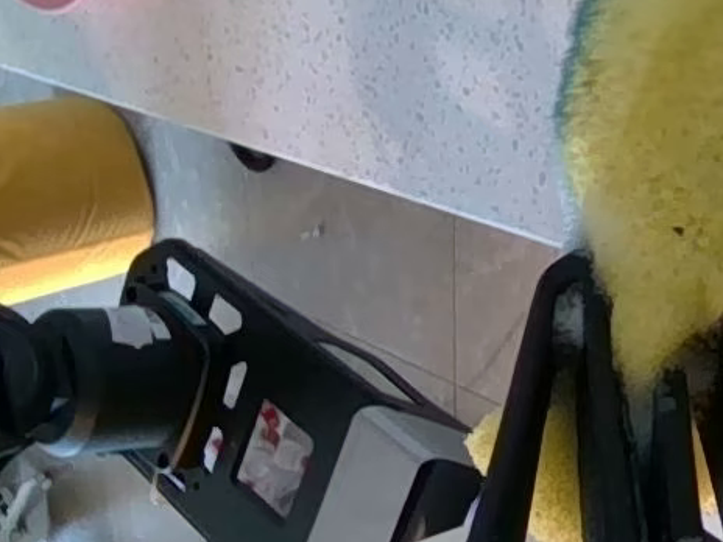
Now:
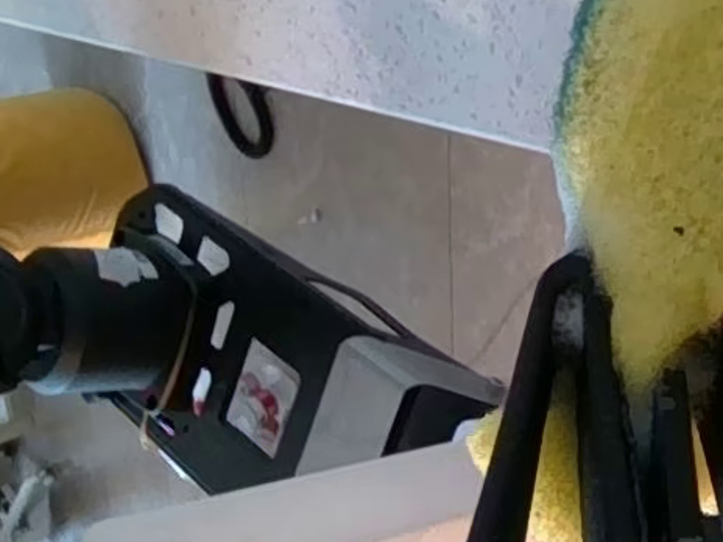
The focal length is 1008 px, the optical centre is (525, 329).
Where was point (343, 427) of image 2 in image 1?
[356, 495]
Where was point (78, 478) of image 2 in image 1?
[77, 483]
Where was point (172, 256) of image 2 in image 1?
[184, 315]
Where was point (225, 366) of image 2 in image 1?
[236, 425]
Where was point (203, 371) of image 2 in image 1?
[215, 430]
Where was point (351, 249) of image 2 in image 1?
[354, 265]
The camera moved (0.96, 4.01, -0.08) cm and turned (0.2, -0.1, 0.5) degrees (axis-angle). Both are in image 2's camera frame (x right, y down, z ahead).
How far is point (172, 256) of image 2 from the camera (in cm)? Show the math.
Match in image 1: (184, 315)
Lens distortion: small
With the camera's turn undone = (184, 315) rotated by (-0.2, 0.1, -0.5) degrees = (186, 321)
Parallax in y = 321 - 256 = 65 px
Pixels from centre = 321 - 329 = -8 px
Depth = (focal length · move down - pixels from centre · move ahead) / parallax = (1008 · 4.01 - (-8) · (-0.08)) / 65 = (4042.08 - 0.64) / 65 = 4041.44 / 65 = 62.2 cm
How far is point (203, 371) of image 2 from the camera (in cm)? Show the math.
Match in image 1: (215, 430)
Lens distortion: small
With the camera's turn undone = (215, 430) rotated by (-0.2, 0.1, -0.5) degrees = (218, 436)
Parallax in y = 436 - 371 = 65 px
Pixels from centre = 436 - 329 = 107 px
Depth = (focal length · move down - pixels from centre · move ahead) / parallax = (1008 · 4.01 - 107 · (-0.08)) / 65 = (4042.08 - (-8.56)) / 65 = 4050.64 / 65 = 62.3 cm
